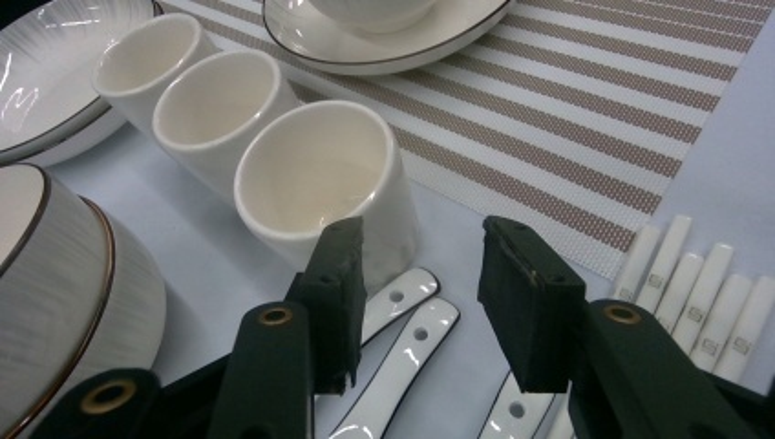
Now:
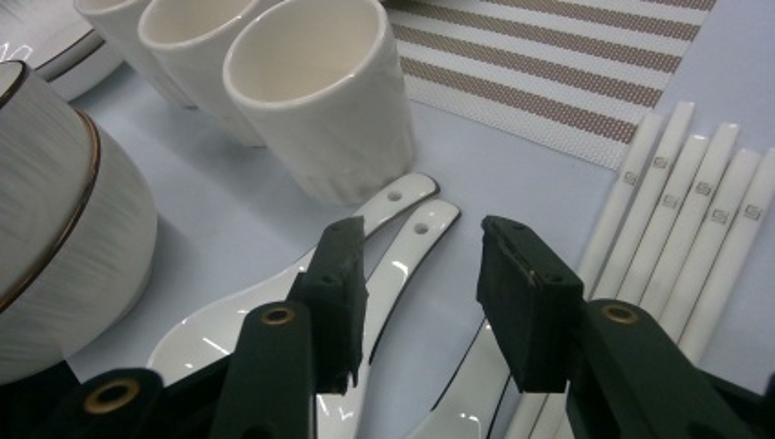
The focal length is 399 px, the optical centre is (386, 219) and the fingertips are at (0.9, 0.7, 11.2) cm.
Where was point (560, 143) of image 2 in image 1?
[559, 246]
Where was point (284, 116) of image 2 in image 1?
[287, 245]
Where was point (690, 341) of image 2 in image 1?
out of view
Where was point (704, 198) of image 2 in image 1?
[695, 325]
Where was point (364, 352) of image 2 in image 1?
out of view
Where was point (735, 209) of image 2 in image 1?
[725, 340]
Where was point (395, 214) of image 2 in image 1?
[396, 317]
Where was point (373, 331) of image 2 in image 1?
out of view
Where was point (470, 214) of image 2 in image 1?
[469, 317]
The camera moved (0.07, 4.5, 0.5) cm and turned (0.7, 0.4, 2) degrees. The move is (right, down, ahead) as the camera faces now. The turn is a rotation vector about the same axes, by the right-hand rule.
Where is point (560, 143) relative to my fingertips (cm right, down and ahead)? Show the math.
Match in image 1: (559, 246)
Lens distortion: small
With the camera's turn undone = (559, 246) rotated by (-0.7, -0.4, -2) degrees = (557, 245)
Parallax in y = 245 - 143 = 102 px
Pixels from centre = 245 - 219 = 26 px
Depth = (focal length · move down - pixels from centre · move ahead) / parallax = (399 · 4.5 - 26 · 0.5) / 102 = (1795.5 - 13) / 102 = 1782.5 / 102 = 17.5 cm
Right of the camera = (x - centre x) · depth / focal length = (560 - 386) · 17.5 / 399 = 7.6 cm
Down from the camera = (y - centre y) · depth / focal length = (143 - 219) · 17.5 / 399 = -3.3 cm
From the fingertips = (right, down, depth) - fingertips = (7.6, -3.3, 17.5) - (0.9, 0.7, 11.2) = (6.7, -4.0, 6.3) cm
Between the fingers? no
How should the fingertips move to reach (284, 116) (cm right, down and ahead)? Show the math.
Match in image 1: (287, 245)
Lens distortion: small
With the camera's turn undone = (287, 245) rotated by (-0.7, -0.4, -2) degrees = (285, 253)
Parallax in y = 253 - 116 = 137 px
Pixels from centre = 253 - 219 = 34 px
Depth = (focal length · move down - pixels from centre · move ahead) / parallax = (399 · 4.5 - 34 · 0.5) / 137 = (1795.5 - 17) / 137 = 1778.5 / 137 = 13.0 cm
Right of the camera = (x - centre x) · depth / focal length = (284 - 386) · 13.0 / 399 = -3.3 cm
Down from the camera = (y - centre y) · depth / focal length = (116 - 219) · 13.0 / 399 = -3.4 cm
From the fingertips = (right, down, depth) - fingertips = (-3.3, -3.4, 13.0) - (0.9, 0.7, 11.2) = (-4.2, -4.1, 1.8) cm
Between the fingers? no
